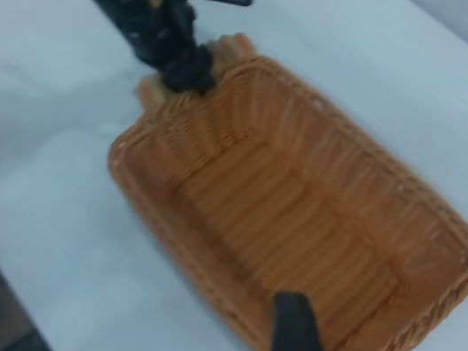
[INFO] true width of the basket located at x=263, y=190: 7.9 inches
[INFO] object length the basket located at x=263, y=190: 11.5 inches
